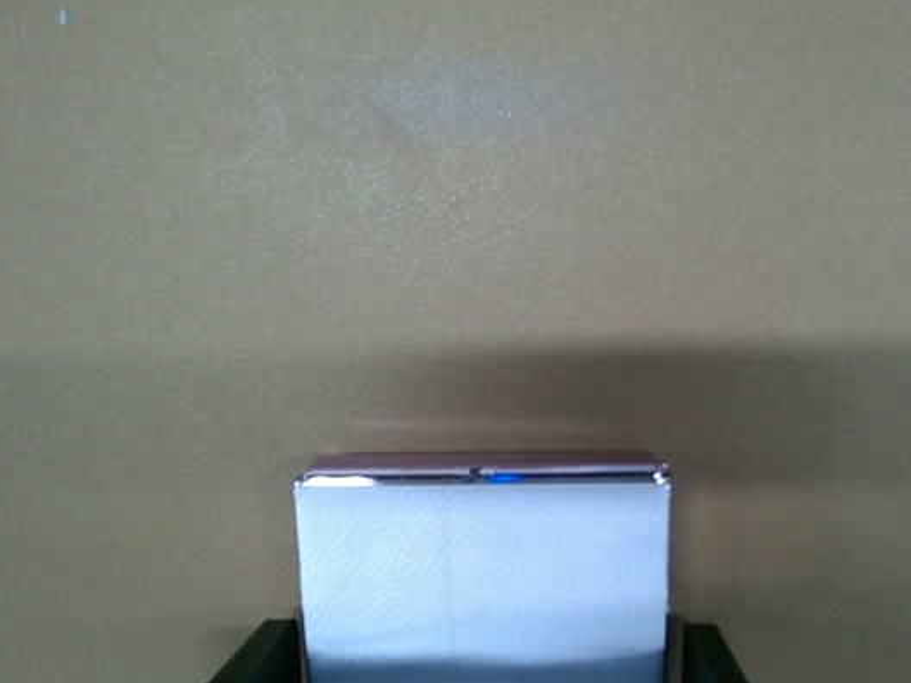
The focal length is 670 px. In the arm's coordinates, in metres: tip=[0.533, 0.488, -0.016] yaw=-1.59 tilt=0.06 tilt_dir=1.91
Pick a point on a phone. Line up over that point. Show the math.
Phone: at (483, 639)
Where the gripper would land: (498, 642)
Gap right in the image: about 0.001 m
Gap up in the image: about 0.017 m
Image right, in the arm's axes = (cos(yaw), sin(yaw)) = (cos(-1.59), sin(-1.59)) = (-0.019, -1.000)
Image up, in the arm's axes = (-sin(yaw), cos(yaw)) = (1.000, -0.019)
Move = gap right * image right + gap up * image up = 0.001 * (-0.019, -1.000) + 0.017 * (1.000, -0.019) = (0.017, -0.001) m
New position = tip + move = (0.533, 0.488) + (0.017, -0.001) = (0.550, 0.487) m
Distance to move = sqrt(0.017^2 + (-0.001)^2) = 0.017 m
Lined up before the move (within 0.02 m)? 0.017 < 0.02, so yes
